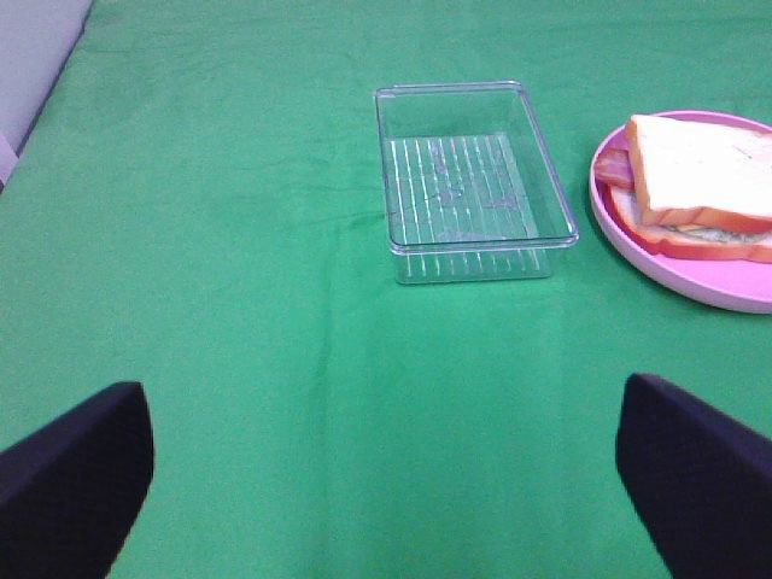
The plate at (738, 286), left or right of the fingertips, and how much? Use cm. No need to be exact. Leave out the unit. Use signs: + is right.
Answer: 27
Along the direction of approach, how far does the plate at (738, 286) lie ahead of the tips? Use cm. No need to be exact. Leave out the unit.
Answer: 30
